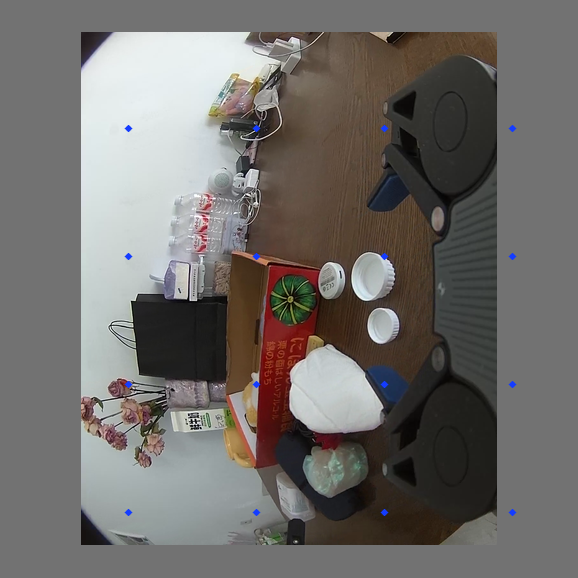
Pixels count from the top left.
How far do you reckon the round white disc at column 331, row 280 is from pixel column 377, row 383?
16.3 centimeters
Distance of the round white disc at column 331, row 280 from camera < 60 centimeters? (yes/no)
yes
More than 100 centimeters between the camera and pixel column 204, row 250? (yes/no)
no
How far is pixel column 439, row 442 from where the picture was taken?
4.7 centimeters
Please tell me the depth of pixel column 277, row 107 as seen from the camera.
51.3 centimeters
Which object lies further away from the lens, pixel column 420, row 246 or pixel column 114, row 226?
pixel column 114, row 226
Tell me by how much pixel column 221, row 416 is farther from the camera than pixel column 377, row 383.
55.6 centimeters
